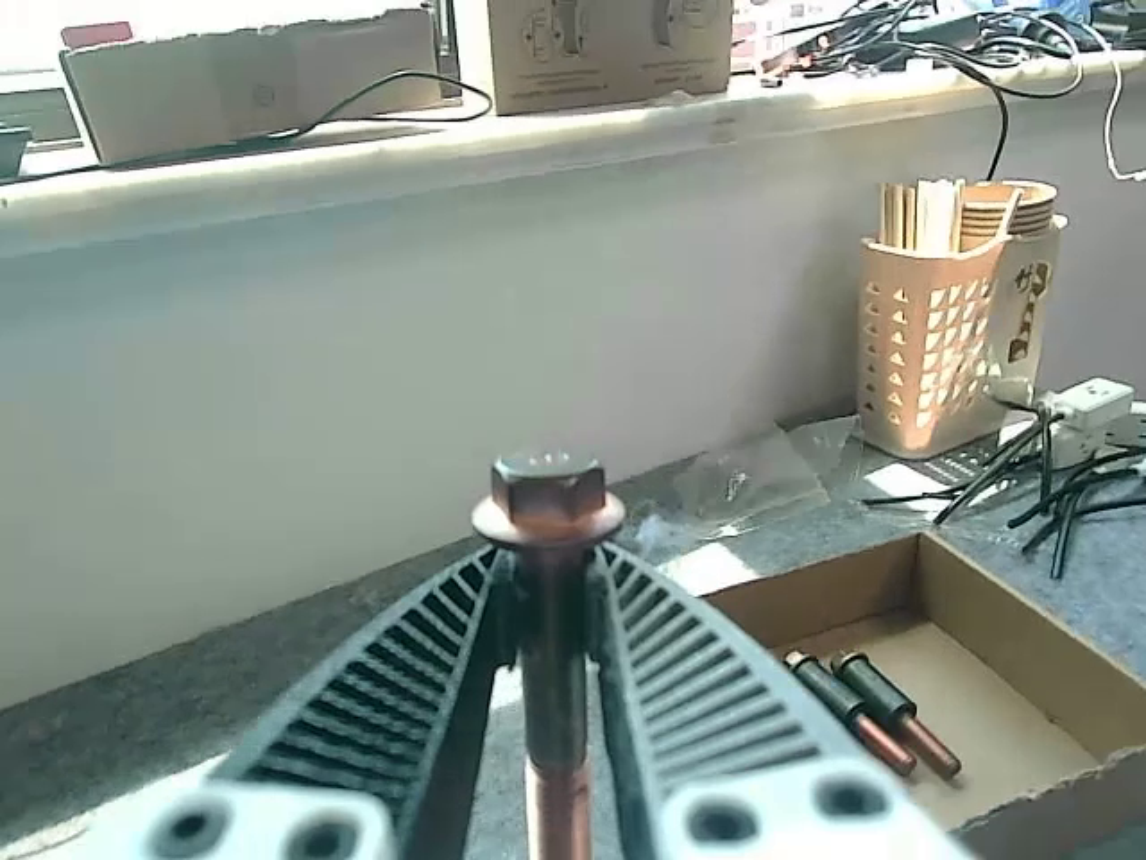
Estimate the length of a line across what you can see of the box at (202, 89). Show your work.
Physical size ≈ 19.8 cm
Opposite edges: (73, 109), (436, 53)
Size in the image = √((436 - 73)² + (109 - 53)²) = 367 px
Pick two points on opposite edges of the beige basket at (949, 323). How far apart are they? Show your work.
Physical size ≈ 15.7 cm
Opposite edges: (859, 333), (1040, 338)
Size in the image = √((1040 - 859)² + (338 - 333)²) = 181 px
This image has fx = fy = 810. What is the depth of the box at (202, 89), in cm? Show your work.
Distance from the camera = focal length × physical size / size in the image = 810 × 19.8 / 367 = 43.7 cm
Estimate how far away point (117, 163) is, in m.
0.426
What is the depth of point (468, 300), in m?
0.533
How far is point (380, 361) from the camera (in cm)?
51.5
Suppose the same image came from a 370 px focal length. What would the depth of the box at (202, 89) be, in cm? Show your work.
Distance from the camera = focal length × physical size / size in the image = 370 × 19.8 / 367 = 20.0 cm
